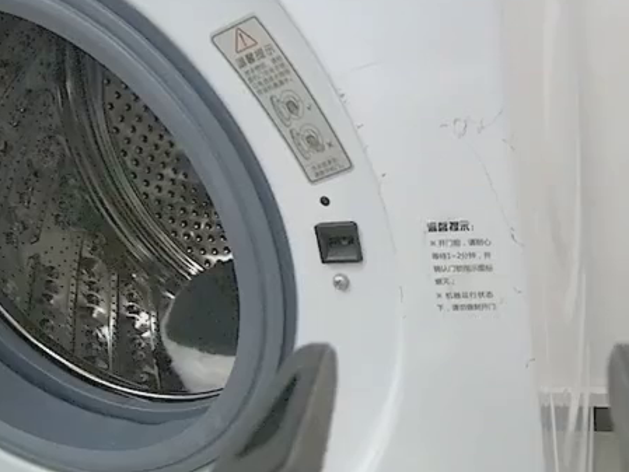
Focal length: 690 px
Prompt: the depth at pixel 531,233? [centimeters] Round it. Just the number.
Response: 33

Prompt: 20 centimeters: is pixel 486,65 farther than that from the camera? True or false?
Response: true

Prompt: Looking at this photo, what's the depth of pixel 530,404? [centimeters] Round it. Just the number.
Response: 34

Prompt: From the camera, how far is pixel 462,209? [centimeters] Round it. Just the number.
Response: 32

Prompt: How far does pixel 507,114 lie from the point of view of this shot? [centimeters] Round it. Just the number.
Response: 30

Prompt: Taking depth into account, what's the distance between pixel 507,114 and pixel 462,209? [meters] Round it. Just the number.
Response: 0.05

